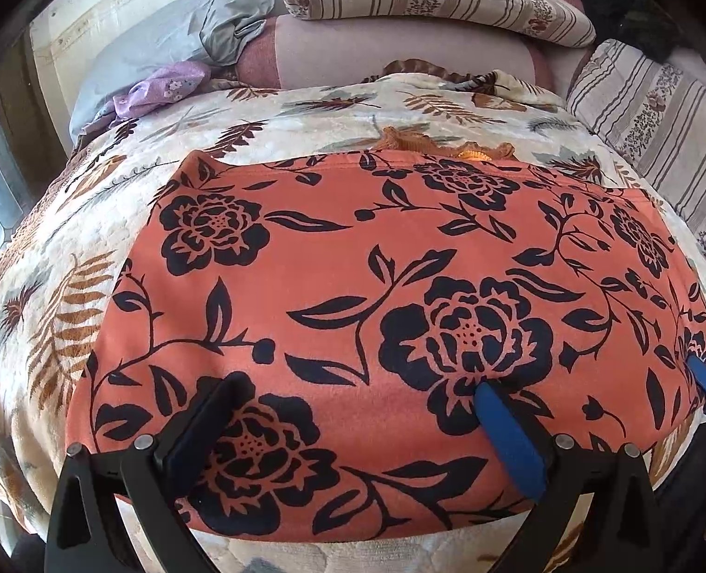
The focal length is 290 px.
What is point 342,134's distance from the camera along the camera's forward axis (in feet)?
0.946

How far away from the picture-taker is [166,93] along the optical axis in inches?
14.87

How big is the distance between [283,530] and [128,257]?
16.7 cm

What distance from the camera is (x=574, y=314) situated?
106 millimetres

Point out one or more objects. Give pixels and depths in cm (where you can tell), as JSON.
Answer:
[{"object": "orange garment", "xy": [353, 296], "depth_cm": 11.9}, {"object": "cream blanket", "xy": [135, 222], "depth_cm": 20.6}, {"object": "grey cloth", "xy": [223, 22]}]

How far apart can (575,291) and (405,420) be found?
0.358 ft

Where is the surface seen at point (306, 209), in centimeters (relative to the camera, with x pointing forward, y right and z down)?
(16.0, -2.7, -4.5)

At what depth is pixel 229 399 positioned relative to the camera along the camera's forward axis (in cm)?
9.3

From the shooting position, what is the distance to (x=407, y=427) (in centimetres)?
9.0

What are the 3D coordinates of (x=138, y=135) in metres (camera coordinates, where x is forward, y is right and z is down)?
(0.386, -0.424, -0.309)

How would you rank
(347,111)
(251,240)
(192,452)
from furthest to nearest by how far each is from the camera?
(347,111) > (251,240) > (192,452)

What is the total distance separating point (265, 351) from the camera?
0.348ft

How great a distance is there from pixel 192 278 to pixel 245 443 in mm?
85

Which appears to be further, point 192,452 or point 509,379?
point 509,379

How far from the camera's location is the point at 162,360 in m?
0.101

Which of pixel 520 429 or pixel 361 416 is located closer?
pixel 520 429

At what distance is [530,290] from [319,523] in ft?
0.435

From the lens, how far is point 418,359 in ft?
0.334
